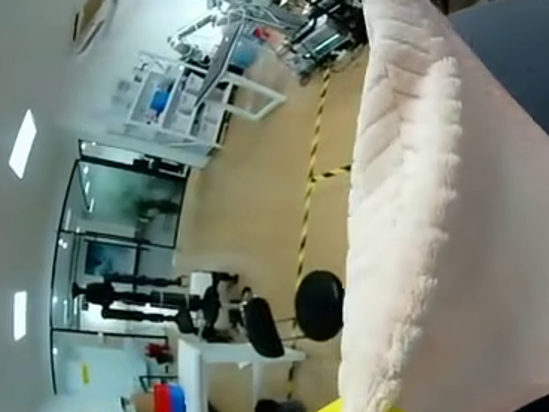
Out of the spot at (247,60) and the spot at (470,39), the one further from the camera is the spot at (247,60).
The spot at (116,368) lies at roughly 384 cm from the camera.
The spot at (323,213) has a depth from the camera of 190 cm.
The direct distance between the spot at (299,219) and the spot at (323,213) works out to 24 cm.
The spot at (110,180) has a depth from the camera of 419 cm.
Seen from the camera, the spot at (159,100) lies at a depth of 351 cm.
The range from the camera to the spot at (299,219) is 209 cm.
